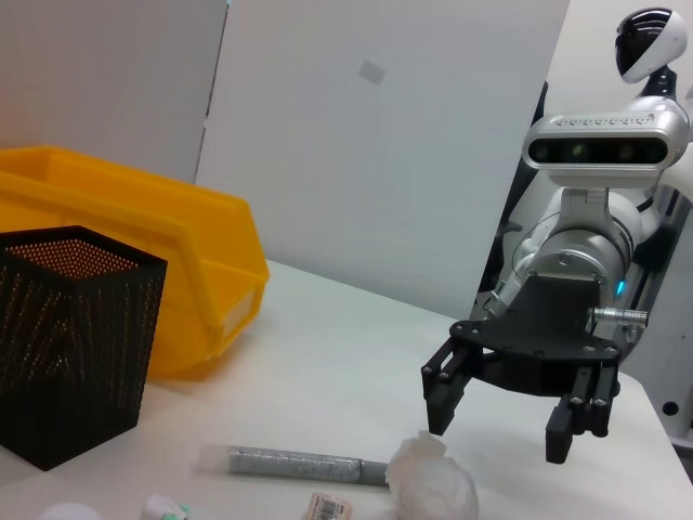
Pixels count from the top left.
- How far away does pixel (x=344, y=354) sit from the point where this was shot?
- About 24.1 in
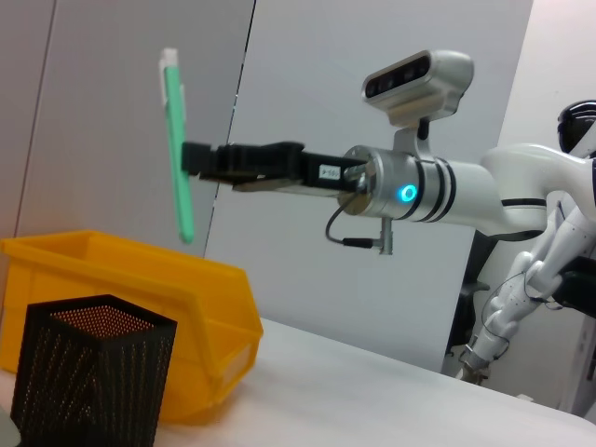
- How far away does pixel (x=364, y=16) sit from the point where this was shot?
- About 33.2 in
